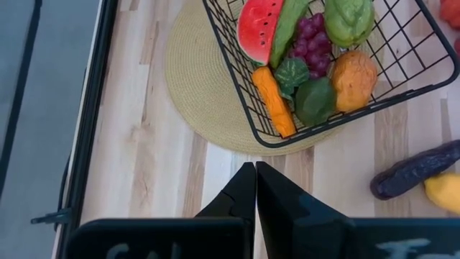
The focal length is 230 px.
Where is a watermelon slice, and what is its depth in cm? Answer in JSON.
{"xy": [253, 25], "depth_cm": 36.3}
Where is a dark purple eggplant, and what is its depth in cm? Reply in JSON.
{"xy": [412, 170], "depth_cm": 31.0}
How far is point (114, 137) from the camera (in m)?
0.435
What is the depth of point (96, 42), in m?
0.453
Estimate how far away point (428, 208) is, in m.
0.326
